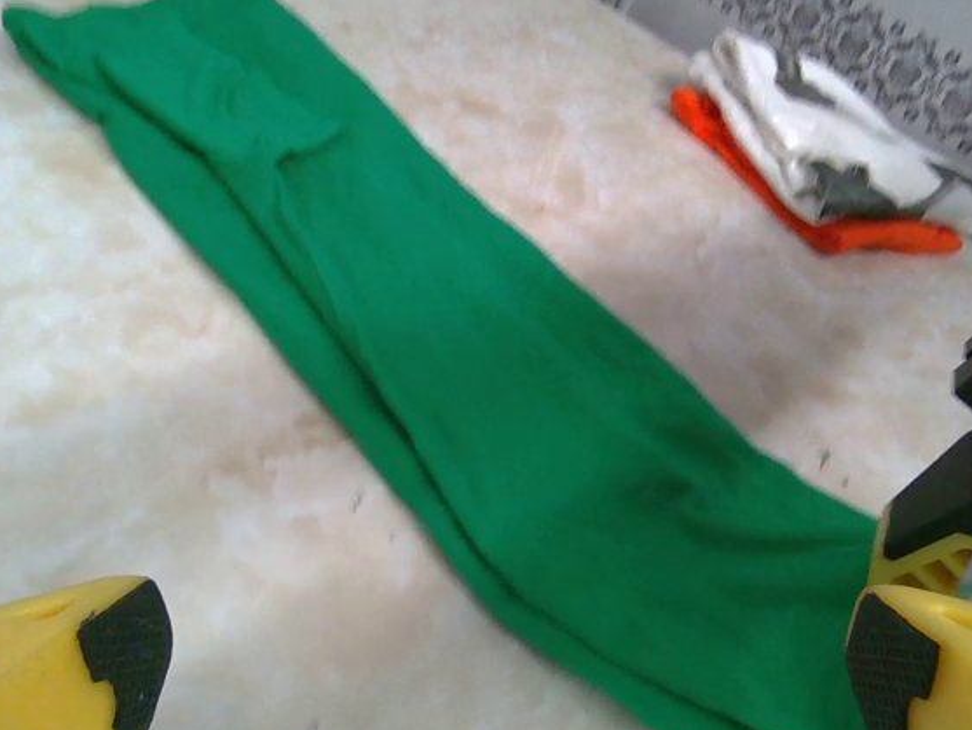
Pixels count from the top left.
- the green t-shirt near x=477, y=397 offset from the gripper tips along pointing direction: 20.8cm
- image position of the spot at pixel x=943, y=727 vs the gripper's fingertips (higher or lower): lower
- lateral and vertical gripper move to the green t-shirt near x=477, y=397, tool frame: 1.4cm left; 8.0cm down
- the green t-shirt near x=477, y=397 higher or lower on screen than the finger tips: higher
